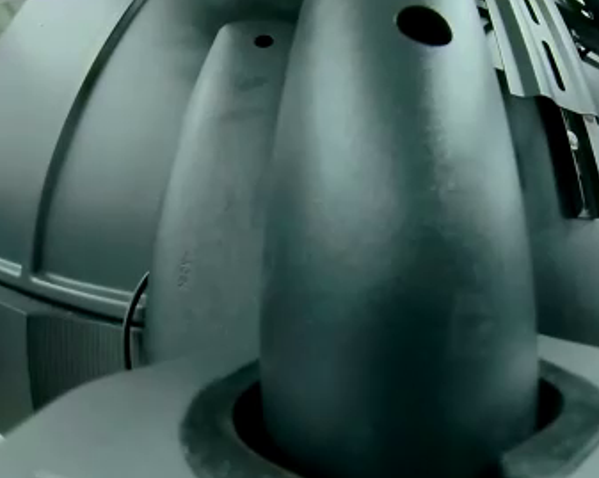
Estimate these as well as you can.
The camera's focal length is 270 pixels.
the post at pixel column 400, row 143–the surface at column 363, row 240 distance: 3 centimeters
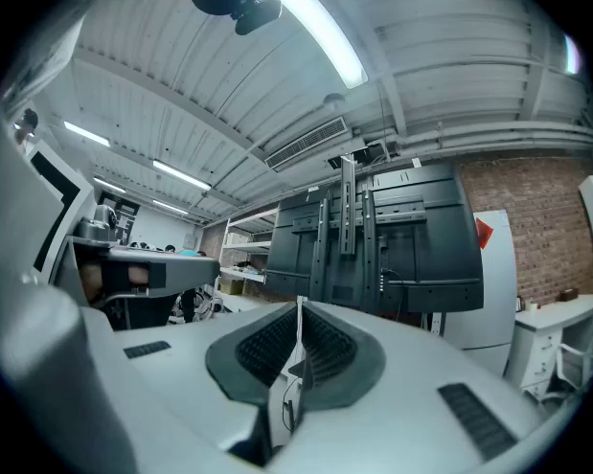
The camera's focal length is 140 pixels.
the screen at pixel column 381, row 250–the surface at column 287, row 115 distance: 181 centimeters
